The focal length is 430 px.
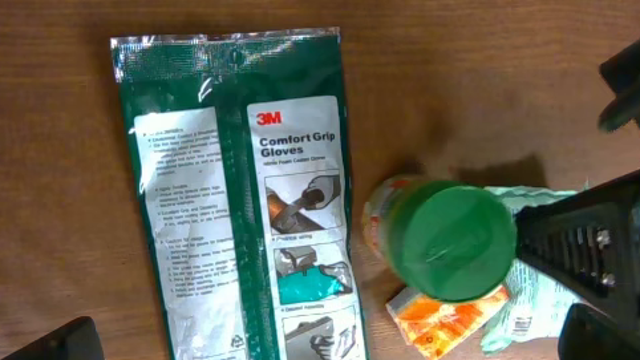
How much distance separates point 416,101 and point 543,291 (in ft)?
0.522

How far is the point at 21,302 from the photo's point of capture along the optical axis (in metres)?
0.272

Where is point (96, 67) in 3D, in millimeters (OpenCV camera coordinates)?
(-140, -71, 270)

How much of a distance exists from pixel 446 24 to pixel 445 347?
227 millimetres

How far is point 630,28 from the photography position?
332 millimetres

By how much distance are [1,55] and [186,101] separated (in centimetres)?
11.5

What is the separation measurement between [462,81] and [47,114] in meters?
0.278

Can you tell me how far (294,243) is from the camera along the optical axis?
28.3 centimetres

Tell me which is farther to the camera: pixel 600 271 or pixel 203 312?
pixel 203 312

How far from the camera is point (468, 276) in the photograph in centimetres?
23.0

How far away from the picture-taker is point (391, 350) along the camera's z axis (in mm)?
319

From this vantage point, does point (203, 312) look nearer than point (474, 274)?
No

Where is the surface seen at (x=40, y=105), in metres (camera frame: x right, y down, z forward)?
(-0.173, -0.046, 0.266)

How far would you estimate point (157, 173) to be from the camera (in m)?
0.267

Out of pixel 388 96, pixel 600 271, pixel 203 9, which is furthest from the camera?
pixel 388 96

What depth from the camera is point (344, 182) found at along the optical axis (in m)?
0.292

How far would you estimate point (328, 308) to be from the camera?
0.290m

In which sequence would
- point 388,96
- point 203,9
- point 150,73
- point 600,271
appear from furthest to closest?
point 388,96 > point 203,9 > point 150,73 > point 600,271

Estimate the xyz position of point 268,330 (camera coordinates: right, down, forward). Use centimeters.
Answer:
(-3.4, 10.0, 28.4)

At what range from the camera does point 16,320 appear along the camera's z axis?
272 mm

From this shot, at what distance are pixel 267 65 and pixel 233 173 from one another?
0.236 feet

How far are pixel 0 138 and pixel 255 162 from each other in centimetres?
15.7
